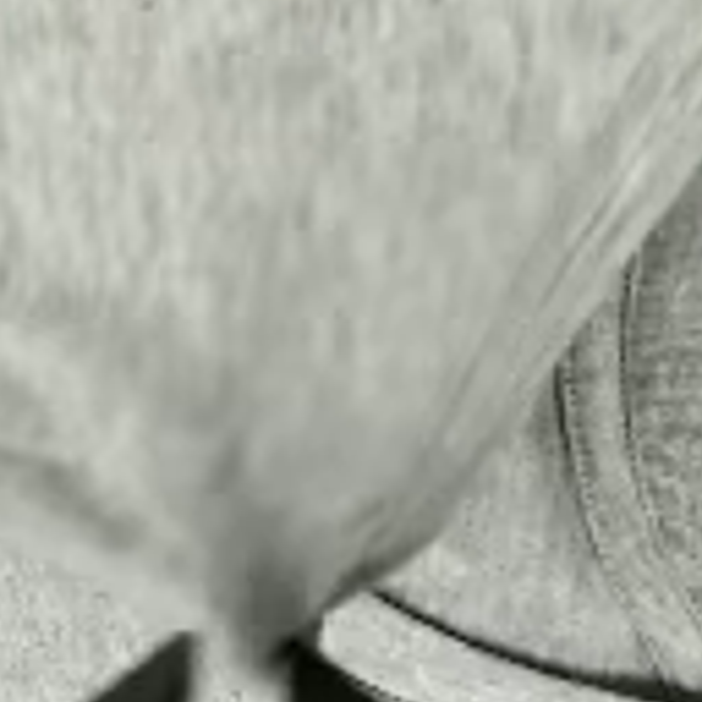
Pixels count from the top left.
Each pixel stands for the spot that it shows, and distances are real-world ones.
Euclidean the point at (381, 95)–the point at (446, 233): 0.8 in
closer to camera (the point at (474, 551) vs the point at (381, 95)): The point at (381, 95)
Euclidean distance the point at (348, 244) to the point at (19, 627): 3.6 in
depth reading for the point at (446, 233): 6.8 in
